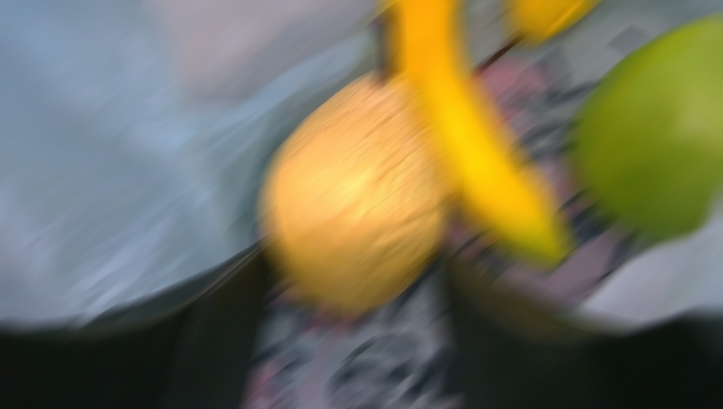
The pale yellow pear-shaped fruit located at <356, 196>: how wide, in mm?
About 62 millimetres across.
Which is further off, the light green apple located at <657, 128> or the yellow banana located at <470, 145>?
The yellow banana is the farther one.
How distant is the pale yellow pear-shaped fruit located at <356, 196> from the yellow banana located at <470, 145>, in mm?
Close to 66 millimetres.
